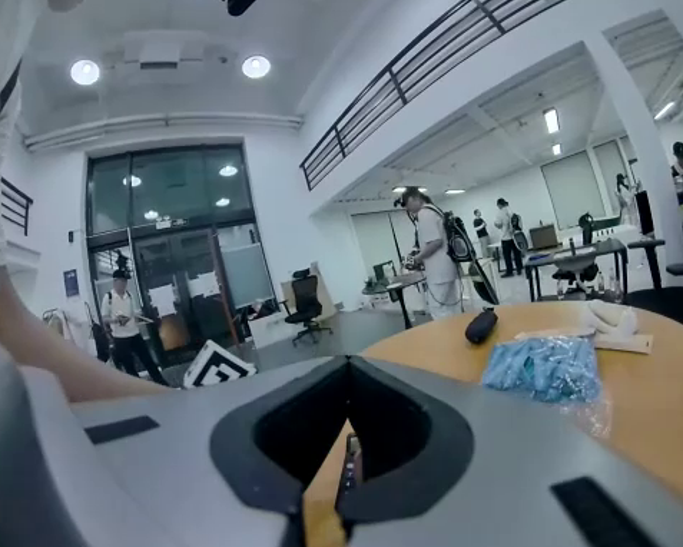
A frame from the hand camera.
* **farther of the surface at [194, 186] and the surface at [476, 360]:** the surface at [194, 186]
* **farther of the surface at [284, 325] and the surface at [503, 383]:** the surface at [284, 325]
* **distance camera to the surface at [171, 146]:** 3.46 m
